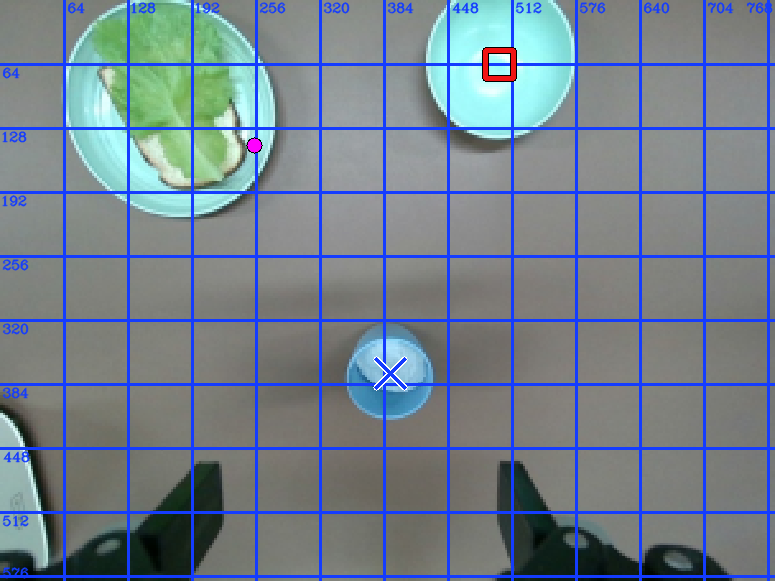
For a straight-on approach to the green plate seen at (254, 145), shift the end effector 12.9 centimeters left and 18.6 centimeters up.
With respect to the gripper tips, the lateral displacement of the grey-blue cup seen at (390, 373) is 0.9 centimeters right.
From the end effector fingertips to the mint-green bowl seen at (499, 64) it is 43.5 centimeters.
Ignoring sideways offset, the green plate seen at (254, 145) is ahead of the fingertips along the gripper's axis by 32.8 centimeters.
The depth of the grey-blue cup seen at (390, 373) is 48.3 centimeters.
